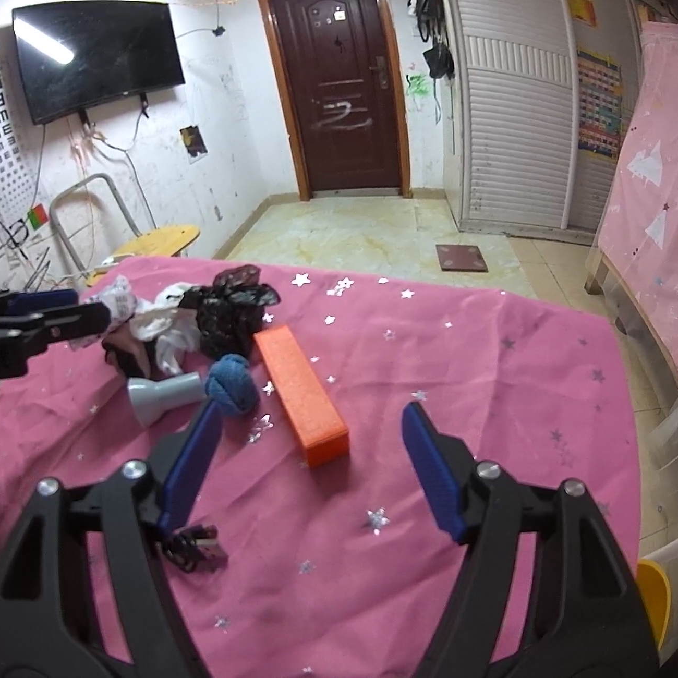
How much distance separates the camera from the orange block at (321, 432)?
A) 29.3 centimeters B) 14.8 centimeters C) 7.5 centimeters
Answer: B)
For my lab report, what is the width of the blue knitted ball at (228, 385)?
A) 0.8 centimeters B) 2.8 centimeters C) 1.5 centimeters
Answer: B)
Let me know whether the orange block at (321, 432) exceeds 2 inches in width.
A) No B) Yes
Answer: A)
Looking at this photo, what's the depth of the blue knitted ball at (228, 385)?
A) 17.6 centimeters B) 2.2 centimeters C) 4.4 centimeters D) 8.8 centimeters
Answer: A)
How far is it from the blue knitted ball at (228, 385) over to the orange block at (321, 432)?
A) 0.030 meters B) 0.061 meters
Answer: B)
